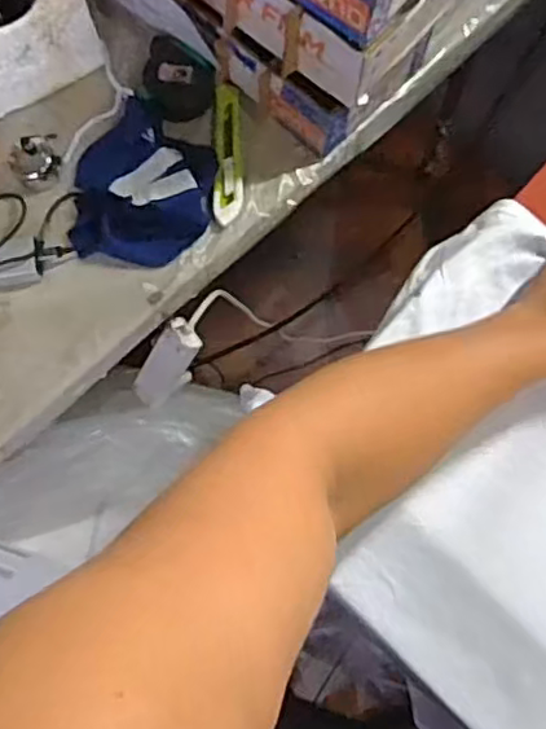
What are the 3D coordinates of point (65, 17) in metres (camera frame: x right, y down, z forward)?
(-0.199, -0.332, 0.703)

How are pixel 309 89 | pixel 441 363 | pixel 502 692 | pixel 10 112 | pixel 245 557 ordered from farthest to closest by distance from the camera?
pixel 10 112
pixel 309 89
pixel 502 692
pixel 441 363
pixel 245 557

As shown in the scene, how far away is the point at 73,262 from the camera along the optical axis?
739 mm

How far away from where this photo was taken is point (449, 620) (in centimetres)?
53.3

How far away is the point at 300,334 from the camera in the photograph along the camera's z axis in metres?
1.53

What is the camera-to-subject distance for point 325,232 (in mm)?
1556

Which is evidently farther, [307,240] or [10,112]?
[307,240]

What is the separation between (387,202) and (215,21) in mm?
894

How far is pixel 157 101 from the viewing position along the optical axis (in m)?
0.75

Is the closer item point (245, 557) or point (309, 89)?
point (245, 557)

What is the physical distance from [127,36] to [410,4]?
1.140 feet

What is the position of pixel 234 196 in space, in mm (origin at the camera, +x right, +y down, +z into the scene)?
(-38, -167, 737)

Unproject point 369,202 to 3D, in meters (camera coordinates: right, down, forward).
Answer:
(0.203, -0.340, 1.560)

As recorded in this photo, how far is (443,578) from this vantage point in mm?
538

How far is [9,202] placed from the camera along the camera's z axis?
74.7 cm

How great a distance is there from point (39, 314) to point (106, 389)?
259 millimetres

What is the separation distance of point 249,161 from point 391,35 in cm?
20.3

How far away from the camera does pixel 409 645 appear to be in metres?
0.53

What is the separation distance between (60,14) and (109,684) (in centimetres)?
67.1

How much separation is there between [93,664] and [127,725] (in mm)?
19

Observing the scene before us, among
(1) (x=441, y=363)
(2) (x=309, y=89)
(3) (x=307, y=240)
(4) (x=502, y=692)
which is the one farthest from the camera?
(3) (x=307, y=240)

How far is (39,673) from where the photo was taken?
7.84 inches
